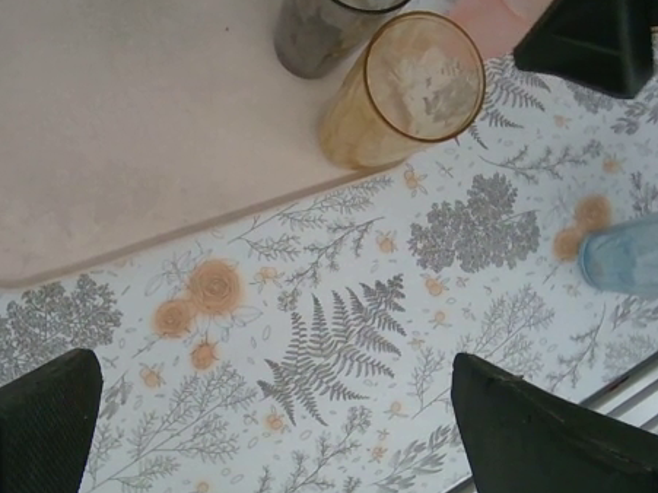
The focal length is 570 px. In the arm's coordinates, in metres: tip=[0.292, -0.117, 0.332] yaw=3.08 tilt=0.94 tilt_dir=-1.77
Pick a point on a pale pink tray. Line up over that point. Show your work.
Pale pink tray: at (107, 108)
Going straight down, the gripper lands at: (202, 335)
Error right in the picture ≈ -0.079 m
Error up in the picture ≈ 0.180 m
Picture right, in the arm's axes = (cos(yaw), sin(yaw)) = (cos(3.08), sin(3.08)) = (-0.998, 0.062)
Picture up, in the arm's axes = (-sin(yaw), cos(yaw)) = (-0.062, -0.998)
Move = error right × picture right + error up × picture up = -0.079 × (-0.998, 0.062) + 0.180 × (-0.062, -0.998) = (0.068, -0.185) m
Goal = tip + move = (0.292, -0.117) + (0.068, -0.185) = (0.360, -0.302) m
Distance to move = √(0.068² + (-0.185)²) = 0.197 m
Lined up before moving (within 0.02 m)? 0.197 ≥ 0.02, so no
